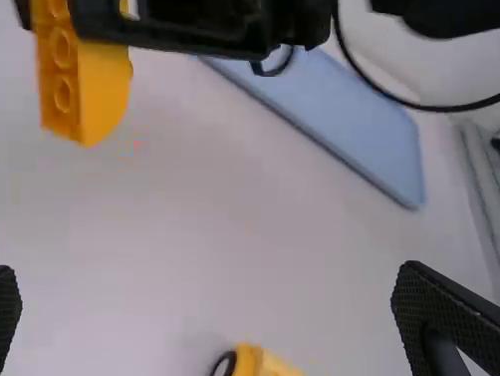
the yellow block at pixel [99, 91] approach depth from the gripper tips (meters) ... 0.060
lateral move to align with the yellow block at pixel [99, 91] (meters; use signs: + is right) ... -0.038
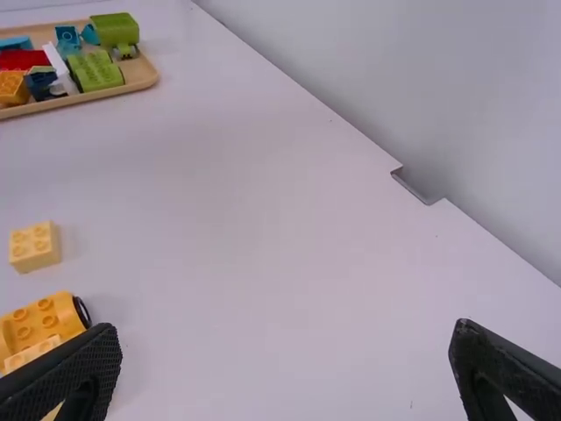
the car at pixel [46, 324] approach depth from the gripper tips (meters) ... 0.118
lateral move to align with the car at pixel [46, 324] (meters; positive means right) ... -0.174
